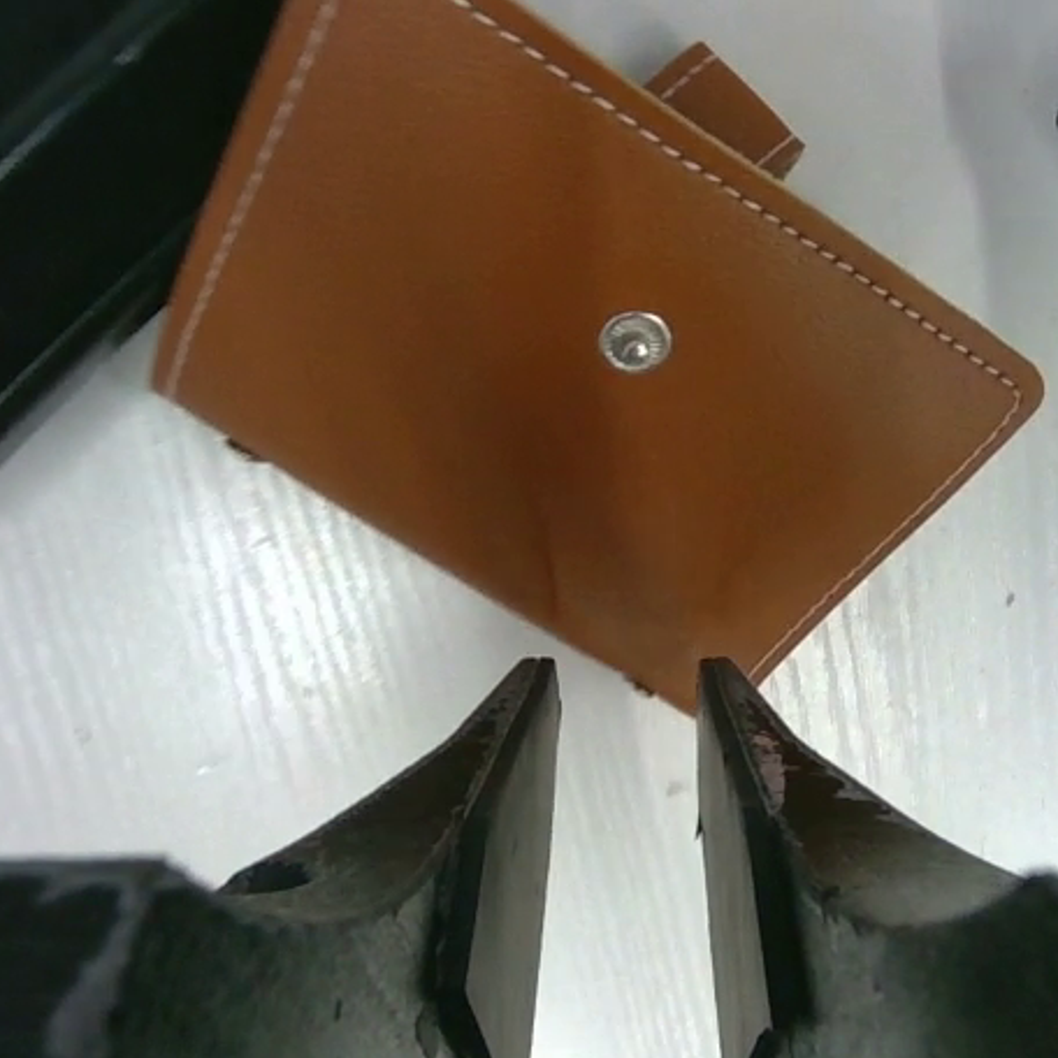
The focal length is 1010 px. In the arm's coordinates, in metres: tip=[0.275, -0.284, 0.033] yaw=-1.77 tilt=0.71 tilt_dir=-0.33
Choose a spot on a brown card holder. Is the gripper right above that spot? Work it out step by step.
Brown card holder: at (474, 203)
Going straight down, the gripper lands at: (624, 680)
Offset right in the picture ≈ -0.019 m
Offset up in the picture ≈ 0.064 m
Picture right, in the arm's axes = (cos(yaw), sin(yaw)) = (cos(-1.77), sin(-1.77)) = (-0.198, -0.980)
Picture up, in the arm's axes = (-sin(yaw), cos(yaw)) = (0.980, -0.198)
Move = offset right × picture right + offset up × picture up = -0.019 × (-0.198, -0.980) + 0.064 × (0.980, -0.198) = (0.066, 0.006) m
Goal = tip + move = (0.275, -0.284) + (0.066, 0.006) = (0.341, -0.278) m
Distance to move = √(0.066² + 0.006²) = 0.066 m
Lined up (within 0.02 m)? 0.066 ≥ 0.02, so no
